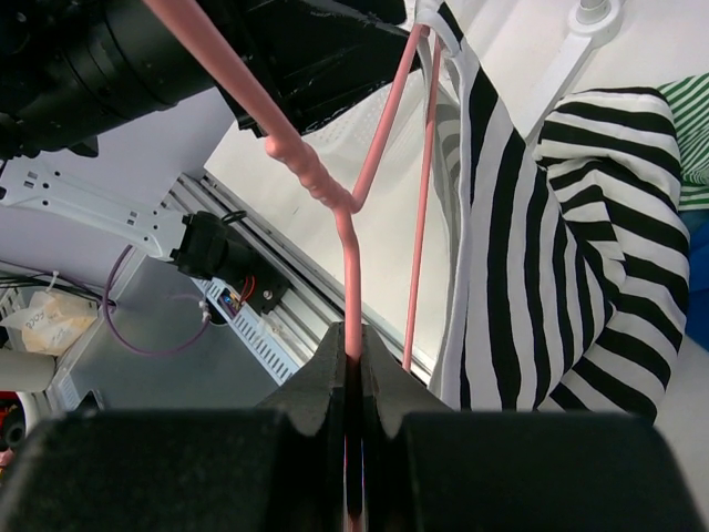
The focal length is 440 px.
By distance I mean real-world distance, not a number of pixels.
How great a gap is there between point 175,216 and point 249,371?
0.247m

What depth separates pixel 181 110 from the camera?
2.672ft

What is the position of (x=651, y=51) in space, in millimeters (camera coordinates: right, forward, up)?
(331, 484, 247)

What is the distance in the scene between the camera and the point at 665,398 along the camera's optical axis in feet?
1.278

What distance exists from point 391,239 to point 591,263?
0.824ft

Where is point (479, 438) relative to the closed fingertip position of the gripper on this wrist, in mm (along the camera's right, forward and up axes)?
(11, -117, 7)

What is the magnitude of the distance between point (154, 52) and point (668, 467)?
22.2 cm

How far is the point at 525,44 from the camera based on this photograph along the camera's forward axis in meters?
0.567

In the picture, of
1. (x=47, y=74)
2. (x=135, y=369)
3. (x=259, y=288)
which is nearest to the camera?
(x=47, y=74)

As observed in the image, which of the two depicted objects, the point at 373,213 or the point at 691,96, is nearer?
the point at 691,96

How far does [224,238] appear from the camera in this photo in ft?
2.015

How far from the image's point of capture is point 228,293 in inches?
27.92

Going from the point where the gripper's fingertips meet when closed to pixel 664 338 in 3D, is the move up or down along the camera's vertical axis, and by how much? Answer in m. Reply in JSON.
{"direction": "down", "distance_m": 0.040}

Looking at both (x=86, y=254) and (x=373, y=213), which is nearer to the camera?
(x=373, y=213)

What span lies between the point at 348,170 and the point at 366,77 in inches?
17.26

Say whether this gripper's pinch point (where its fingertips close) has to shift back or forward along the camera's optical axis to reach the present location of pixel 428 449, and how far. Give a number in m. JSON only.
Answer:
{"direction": "back", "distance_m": 0.118}

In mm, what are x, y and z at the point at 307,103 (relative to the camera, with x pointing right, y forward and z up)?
(-26, 218, 84)

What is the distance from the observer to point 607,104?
1.470 ft

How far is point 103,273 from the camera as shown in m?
0.874

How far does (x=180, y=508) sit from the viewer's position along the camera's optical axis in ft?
0.095

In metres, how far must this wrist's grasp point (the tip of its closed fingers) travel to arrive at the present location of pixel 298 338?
0.478

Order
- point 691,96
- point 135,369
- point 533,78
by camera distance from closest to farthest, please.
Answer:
point 691,96 → point 533,78 → point 135,369

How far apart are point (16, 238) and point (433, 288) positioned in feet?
2.334

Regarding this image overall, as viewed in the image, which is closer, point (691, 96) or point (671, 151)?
point (671, 151)

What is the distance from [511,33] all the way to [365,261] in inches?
14.44

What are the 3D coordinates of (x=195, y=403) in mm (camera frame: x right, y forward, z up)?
(-257, 679, -209)

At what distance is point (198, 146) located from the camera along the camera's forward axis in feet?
2.871
